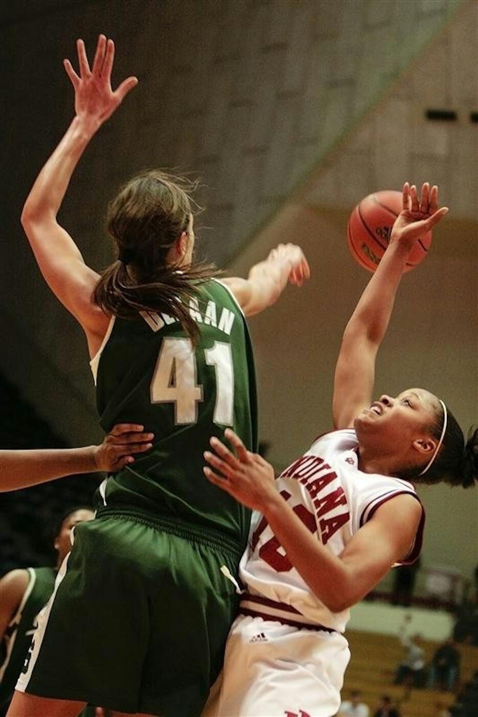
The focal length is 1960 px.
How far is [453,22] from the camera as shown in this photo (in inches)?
645

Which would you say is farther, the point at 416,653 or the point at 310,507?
the point at 416,653

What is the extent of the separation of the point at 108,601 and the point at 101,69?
160 cm

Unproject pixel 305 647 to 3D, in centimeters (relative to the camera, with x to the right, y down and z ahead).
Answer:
(15, 64, 434)

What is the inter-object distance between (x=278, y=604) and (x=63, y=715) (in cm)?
54

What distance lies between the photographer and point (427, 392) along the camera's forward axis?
507 cm

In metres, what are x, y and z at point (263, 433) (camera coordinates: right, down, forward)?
(0.23, 0.71, 18.50)

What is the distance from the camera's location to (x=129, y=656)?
431 centimetres

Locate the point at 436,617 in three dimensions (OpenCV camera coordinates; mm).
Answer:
(2002, 2630, 19932)

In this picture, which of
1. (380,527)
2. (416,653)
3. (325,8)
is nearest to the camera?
(380,527)

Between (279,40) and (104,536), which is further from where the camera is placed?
(279,40)

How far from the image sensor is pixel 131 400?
452 cm

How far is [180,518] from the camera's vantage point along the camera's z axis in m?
4.44

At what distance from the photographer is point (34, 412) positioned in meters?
20.0

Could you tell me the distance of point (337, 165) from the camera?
16.9 metres

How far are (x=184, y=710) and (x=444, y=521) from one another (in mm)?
15444

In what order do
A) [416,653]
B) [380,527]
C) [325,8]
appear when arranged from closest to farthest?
1. [380,527]
2. [325,8]
3. [416,653]

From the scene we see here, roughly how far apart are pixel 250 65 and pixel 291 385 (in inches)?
133

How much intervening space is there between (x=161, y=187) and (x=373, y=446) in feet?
2.74

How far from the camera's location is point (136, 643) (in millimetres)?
4307

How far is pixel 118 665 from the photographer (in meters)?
4.30

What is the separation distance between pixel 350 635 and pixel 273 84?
19.8ft

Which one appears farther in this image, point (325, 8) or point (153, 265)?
point (325, 8)
